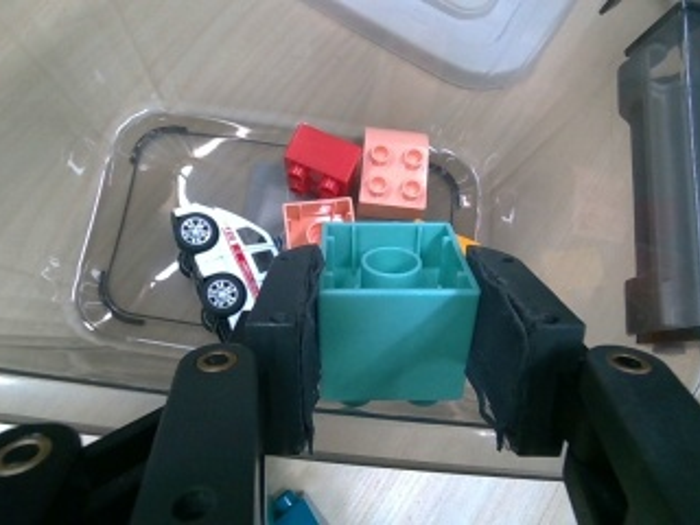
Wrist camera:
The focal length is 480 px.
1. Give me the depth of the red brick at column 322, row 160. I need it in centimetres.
21.6 centimeters
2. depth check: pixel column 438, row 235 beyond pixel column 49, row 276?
nope
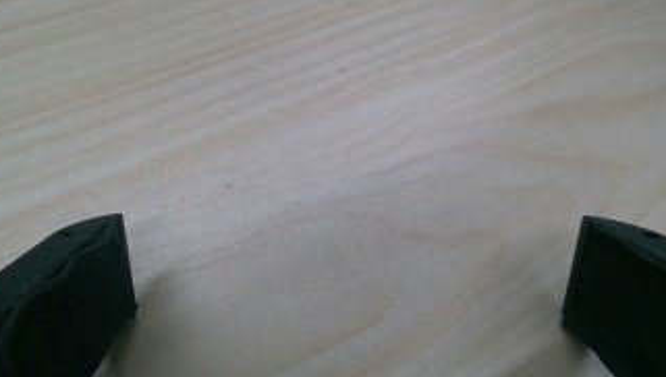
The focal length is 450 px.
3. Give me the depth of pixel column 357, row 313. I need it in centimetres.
9.6 centimeters
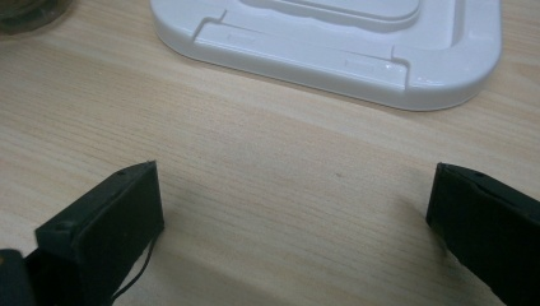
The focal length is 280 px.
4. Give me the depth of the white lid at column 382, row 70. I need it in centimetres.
11.4 centimeters
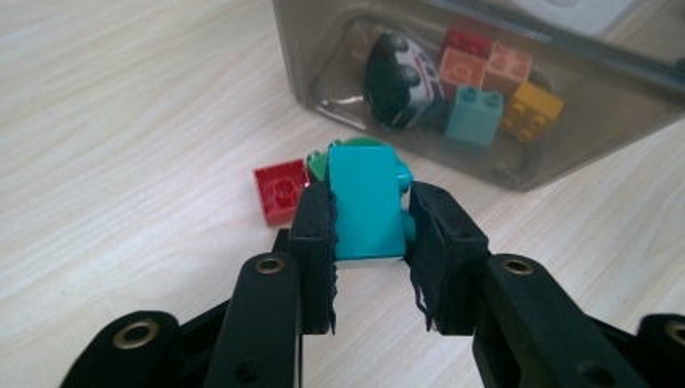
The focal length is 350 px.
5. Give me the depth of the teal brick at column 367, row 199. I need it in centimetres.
9.9 centimeters
